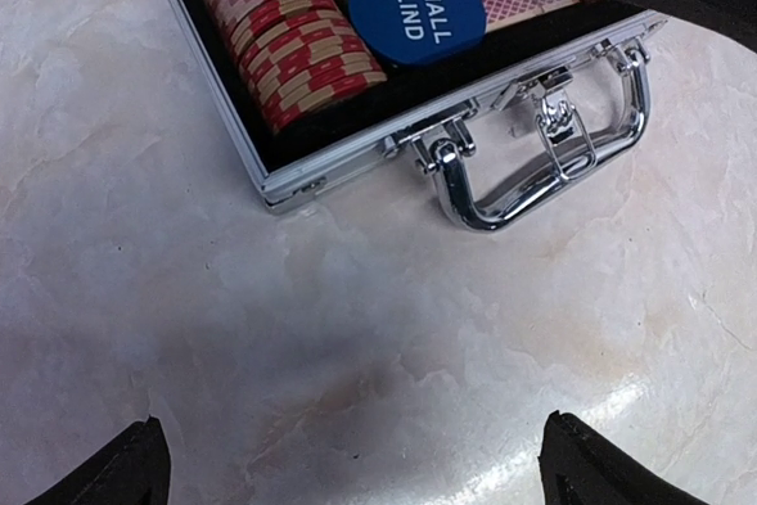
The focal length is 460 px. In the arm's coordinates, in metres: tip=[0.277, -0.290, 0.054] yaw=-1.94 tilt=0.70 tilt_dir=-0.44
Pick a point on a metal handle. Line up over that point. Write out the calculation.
Metal handle: at (584, 153)
Where the gripper would land: (342, 413)
Error right in the image ~ 0.088 m
Error up in the image ~ 0.086 m
Image right, in the arm's axes = (cos(yaw), sin(yaw)) = (cos(-1.94), sin(-1.94)) = (-0.361, -0.933)
Image up, in the arm's axes = (-sin(yaw), cos(yaw)) = (0.933, -0.361)
Move = error right * image right + error up * image up = 0.088 * (-0.361, -0.933) + 0.086 * (0.933, -0.361) = (0.048, -0.113) m
New position = tip + move = (0.277, -0.290) + (0.048, -0.113) = (0.325, -0.403) m
Length of the move = sqrt(0.048**2 + (-0.113)**2) = 0.123 m
Already lined up (within 0.02 m)? 0.123 >= 0.02, so no
